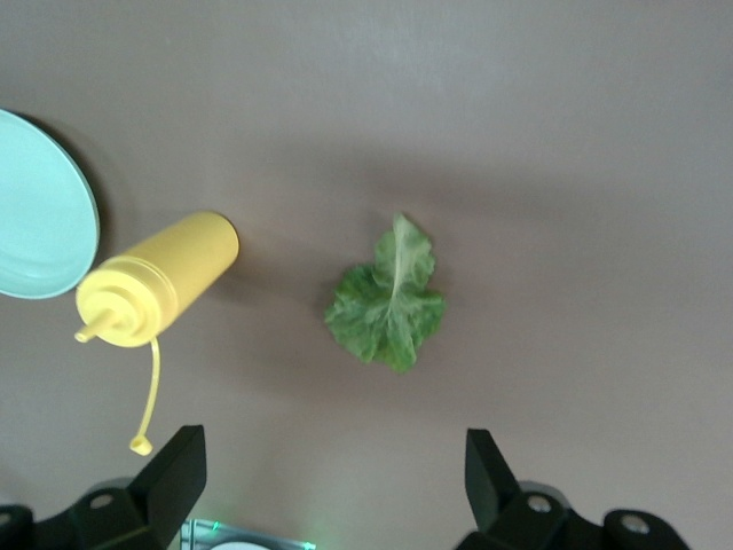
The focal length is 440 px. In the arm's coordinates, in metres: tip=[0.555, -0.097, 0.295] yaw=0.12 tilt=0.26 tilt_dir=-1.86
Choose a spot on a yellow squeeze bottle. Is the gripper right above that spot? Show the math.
Yellow squeeze bottle: at (133, 297)
Going straight down, the gripper lands at: (385, 235)
Gap right in the picture ≈ -0.167 m
Gap up in the picture ≈ -0.005 m
Picture right, in the arm's axes = (cos(yaw), sin(yaw)) = (cos(0.12), sin(0.12)) = (0.993, 0.120)
Picture up, in the arm's axes = (-sin(yaw), cos(yaw)) = (-0.120, 0.993)
Move = gap right · picture right + gap up · picture up = -0.167 · (0.993, 0.120) + (-0.005) · (-0.120, 0.993) = (-0.165, -0.025) m
Goal = tip + move = (0.555, -0.097) + (-0.165, -0.025) = (0.390, -0.122) m
Length of the move = √((-0.165)² + (-0.025)²) = 0.167 m
Lined up (within 0.02 m)? 0.167 ≥ 0.02, so no
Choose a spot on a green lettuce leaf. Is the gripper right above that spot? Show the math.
Green lettuce leaf: at (383, 314)
Going straight down, the gripper lands at: (385, 235)
Gap right in the picture ≈ -0.002 m
Gap up in the picture ≈ -0.080 m
Picture right, in the arm's axes = (cos(yaw), sin(yaw)) = (cos(0.12), sin(0.12)) = (0.993, 0.120)
Picture up, in the arm's axes = (-sin(yaw), cos(yaw)) = (-0.120, 0.993)
Move = gap right · picture right + gap up · picture up = -0.002 · (0.993, 0.120) + (-0.080) · (-0.120, 0.993) = (0.008, -0.080) m
Goal = tip + move = (0.555, -0.097) + (0.008, -0.080) = (0.563, -0.177) m
Length of the move = √(0.008² + (-0.080)²) = 0.080 m
Lined up (within 0.02 m)? 0.080 ≥ 0.02, so no
